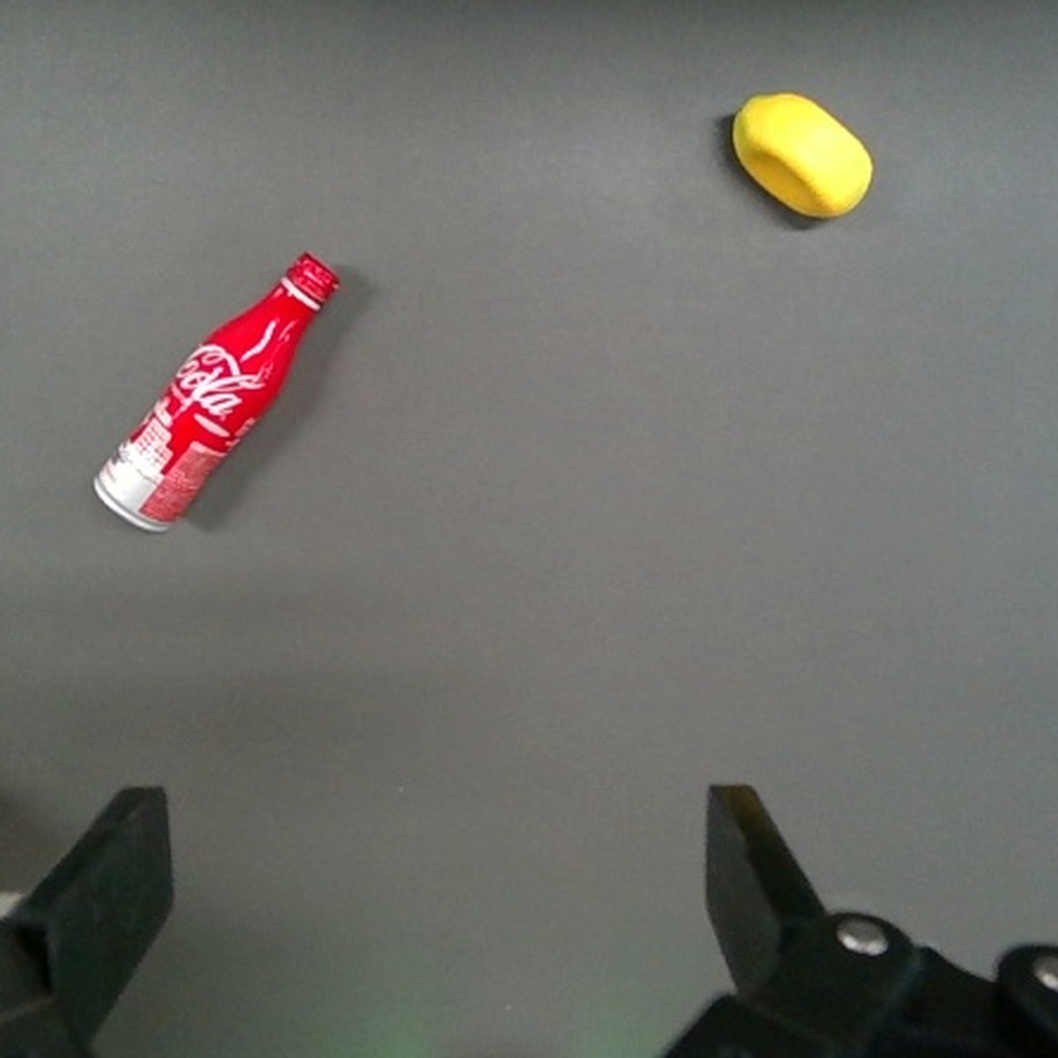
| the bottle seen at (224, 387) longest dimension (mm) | 189 |
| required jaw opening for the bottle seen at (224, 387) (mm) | 52 |
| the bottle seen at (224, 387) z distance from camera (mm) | 514 |
